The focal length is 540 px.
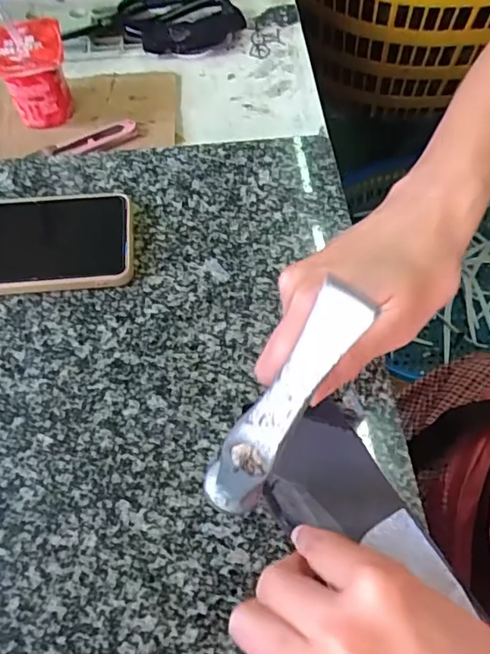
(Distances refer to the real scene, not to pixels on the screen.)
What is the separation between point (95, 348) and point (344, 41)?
0.628 m

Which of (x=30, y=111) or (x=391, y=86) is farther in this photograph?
(x=391, y=86)

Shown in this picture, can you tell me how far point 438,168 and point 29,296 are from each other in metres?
0.272

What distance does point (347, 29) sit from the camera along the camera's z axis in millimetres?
747

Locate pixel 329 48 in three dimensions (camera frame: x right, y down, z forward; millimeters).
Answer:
(123, -404, 796)

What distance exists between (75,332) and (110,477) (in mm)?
101

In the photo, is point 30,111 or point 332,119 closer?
point 30,111

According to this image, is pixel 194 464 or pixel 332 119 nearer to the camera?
pixel 194 464

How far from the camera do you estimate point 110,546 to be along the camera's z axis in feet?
0.987

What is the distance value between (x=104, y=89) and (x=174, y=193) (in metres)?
0.156

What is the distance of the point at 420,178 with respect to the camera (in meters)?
0.292

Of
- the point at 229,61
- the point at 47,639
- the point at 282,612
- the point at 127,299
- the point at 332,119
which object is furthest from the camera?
the point at 332,119

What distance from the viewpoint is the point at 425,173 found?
29.4 centimetres

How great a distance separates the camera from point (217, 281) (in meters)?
0.383

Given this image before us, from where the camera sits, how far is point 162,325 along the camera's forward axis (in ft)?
1.201

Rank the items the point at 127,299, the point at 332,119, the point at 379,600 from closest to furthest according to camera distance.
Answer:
the point at 379,600
the point at 127,299
the point at 332,119

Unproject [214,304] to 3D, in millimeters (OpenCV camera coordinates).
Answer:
(-21, -15, 374)

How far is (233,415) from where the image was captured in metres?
0.337

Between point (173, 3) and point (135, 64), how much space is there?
0.085 m

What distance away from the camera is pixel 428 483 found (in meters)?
0.448

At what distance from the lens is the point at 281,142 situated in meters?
0.446

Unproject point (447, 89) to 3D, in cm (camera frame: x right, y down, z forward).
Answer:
(29.6, -34.8, 80.5)

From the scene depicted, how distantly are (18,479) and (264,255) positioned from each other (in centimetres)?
21.8
